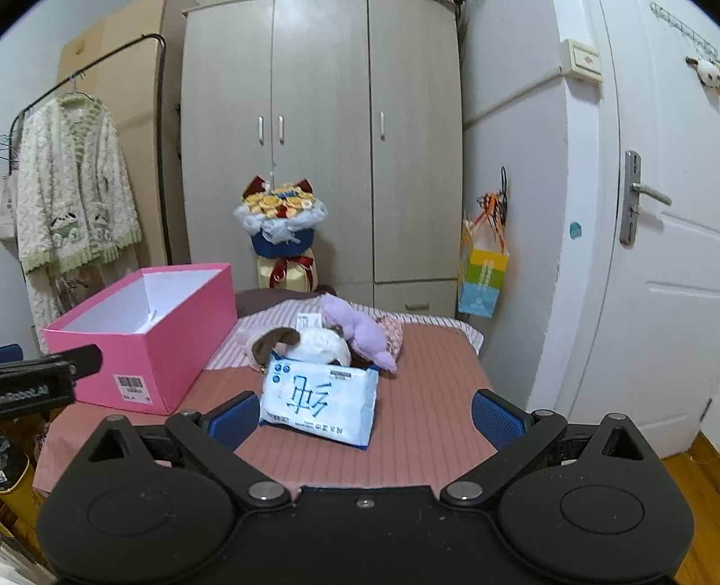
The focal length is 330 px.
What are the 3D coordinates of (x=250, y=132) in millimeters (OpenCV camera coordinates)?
(-401, -656, 1006)

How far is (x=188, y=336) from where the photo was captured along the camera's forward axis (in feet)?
1.310

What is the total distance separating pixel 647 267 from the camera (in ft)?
1.983

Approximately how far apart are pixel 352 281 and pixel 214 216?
0.580 m

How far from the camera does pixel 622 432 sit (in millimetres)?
68

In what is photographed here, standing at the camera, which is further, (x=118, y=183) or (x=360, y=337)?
(x=118, y=183)

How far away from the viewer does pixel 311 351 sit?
1.186ft

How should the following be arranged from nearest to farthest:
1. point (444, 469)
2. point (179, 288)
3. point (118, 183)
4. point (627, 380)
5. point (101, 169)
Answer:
point (444, 469) < point (179, 288) < point (627, 380) < point (101, 169) < point (118, 183)

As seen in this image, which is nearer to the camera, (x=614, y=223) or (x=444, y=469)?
(x=444, y=469)

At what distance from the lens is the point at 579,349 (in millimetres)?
702

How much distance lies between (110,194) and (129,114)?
383mm

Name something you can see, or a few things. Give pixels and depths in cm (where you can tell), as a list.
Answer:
- purple plush [360, 335]: 41.2 cm
- white-and-brown plush [315, 344]: 36.4 cm
- open pink box [149, 342]: 30.6 cm
- white-blue tissue pack [320, 403]: 33.1 cm
- white door [653, 270]
- colourful bag [482, 275]: 85.7 cm

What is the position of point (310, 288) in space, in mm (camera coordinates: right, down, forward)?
(-173, -98, 1067)

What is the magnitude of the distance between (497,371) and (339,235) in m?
0.719

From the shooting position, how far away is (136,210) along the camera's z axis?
113.5 cm

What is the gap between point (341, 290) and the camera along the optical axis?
1.280m

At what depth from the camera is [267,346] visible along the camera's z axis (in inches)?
13.57

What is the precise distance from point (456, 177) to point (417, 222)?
0.770 feet
